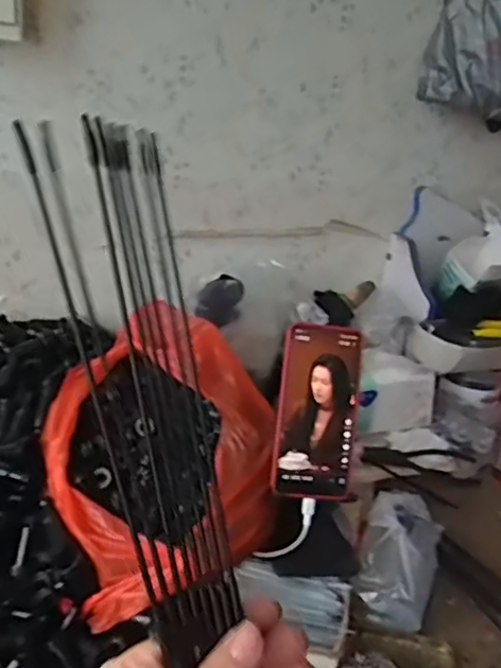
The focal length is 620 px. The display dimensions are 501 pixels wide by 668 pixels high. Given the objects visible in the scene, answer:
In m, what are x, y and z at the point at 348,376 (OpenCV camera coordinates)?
(0.098, 0.042, 0.614)

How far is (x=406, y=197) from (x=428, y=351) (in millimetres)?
274

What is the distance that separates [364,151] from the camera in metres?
0.942

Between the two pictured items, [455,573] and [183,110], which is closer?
[455,573]

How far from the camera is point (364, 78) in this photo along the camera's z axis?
892mm

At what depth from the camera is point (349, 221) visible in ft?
3.242

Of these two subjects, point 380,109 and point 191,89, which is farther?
point 380,109

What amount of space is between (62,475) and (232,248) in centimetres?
44.2

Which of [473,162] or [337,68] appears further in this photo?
[473,162]

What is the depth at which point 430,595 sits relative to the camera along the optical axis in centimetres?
63.3

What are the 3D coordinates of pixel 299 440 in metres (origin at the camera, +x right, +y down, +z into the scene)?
(0.048, 0.101, 0.604)

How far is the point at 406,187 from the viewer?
3.312 ft

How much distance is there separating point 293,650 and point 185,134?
2.237ft

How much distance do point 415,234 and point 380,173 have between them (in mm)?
134

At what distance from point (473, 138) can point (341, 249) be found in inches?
11.65

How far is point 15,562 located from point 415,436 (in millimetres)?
529

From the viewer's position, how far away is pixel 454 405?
0.893m

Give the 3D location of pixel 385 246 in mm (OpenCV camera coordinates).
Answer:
(228, -148, 1028)

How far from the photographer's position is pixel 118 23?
0.736 m

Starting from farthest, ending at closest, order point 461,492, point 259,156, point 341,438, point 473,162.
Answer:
point 473,162 → point 259,156 → point 461,492 → point 341,438

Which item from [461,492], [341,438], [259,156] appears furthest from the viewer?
[259,156]

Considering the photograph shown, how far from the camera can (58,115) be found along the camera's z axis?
75.5cm

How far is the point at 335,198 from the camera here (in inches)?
37.82
